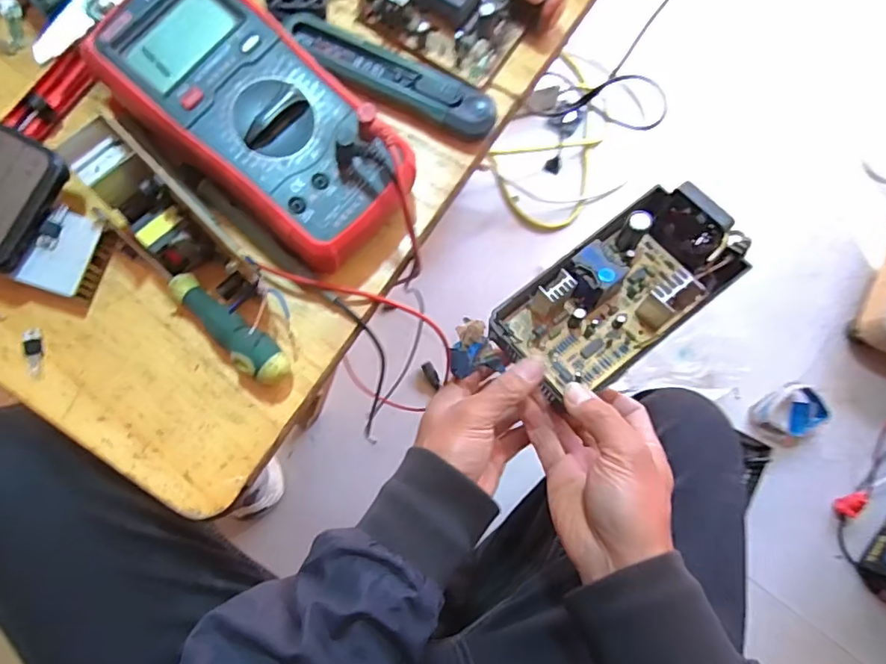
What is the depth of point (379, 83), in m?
0.323
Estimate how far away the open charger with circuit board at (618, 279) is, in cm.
40.2
